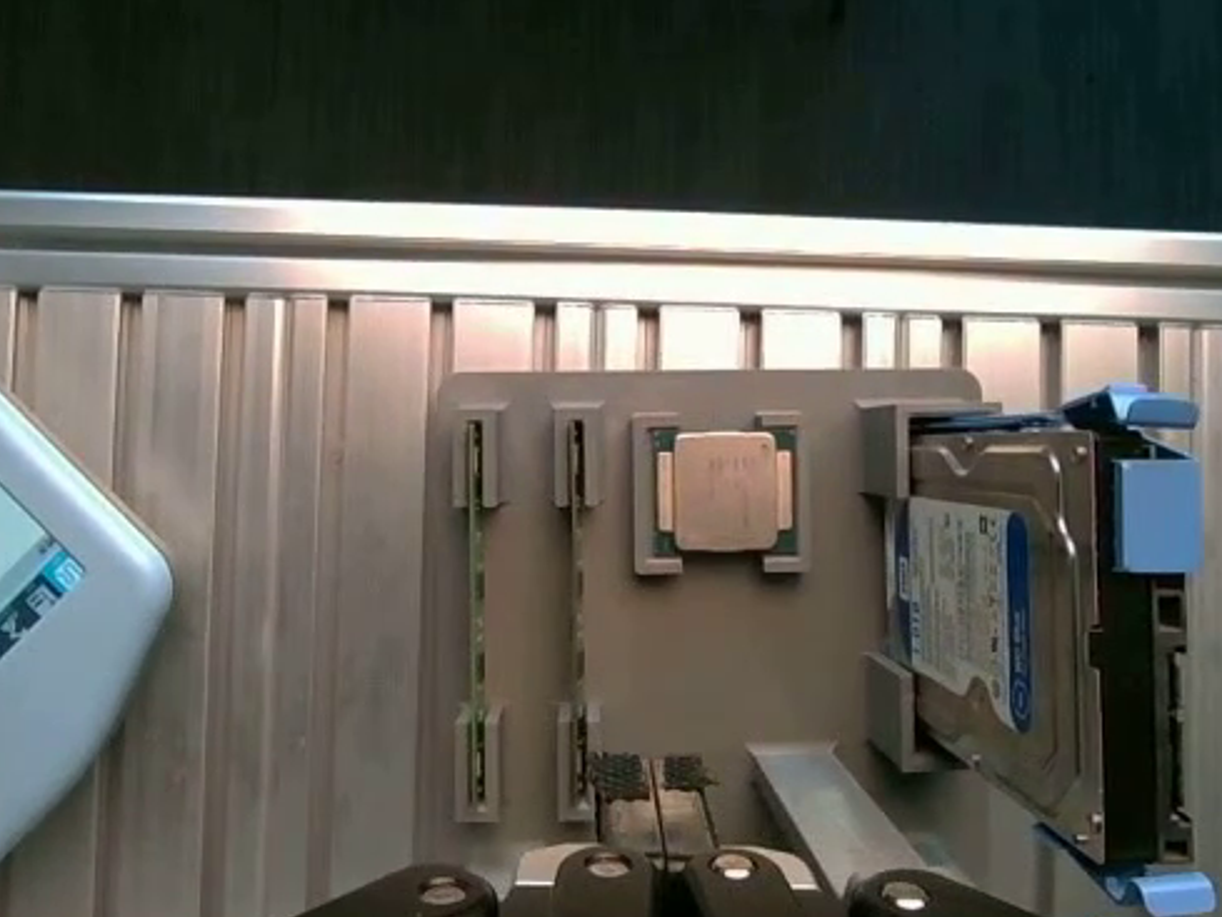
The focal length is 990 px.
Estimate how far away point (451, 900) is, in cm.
9.9
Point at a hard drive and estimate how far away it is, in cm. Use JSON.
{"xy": [1040, 653], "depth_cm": 25.0}
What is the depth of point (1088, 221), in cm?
126.6
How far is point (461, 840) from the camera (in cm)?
36.5
